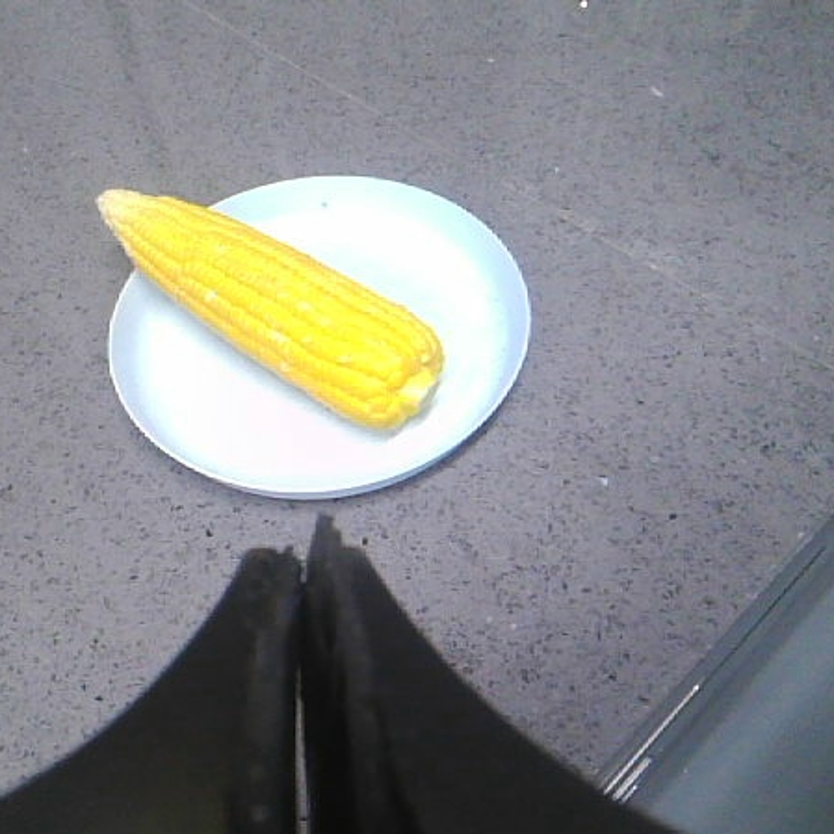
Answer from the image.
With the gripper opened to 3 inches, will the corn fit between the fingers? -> yes
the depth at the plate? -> 15.5 inches or so.
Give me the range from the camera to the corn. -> It's 14.1 inches away.
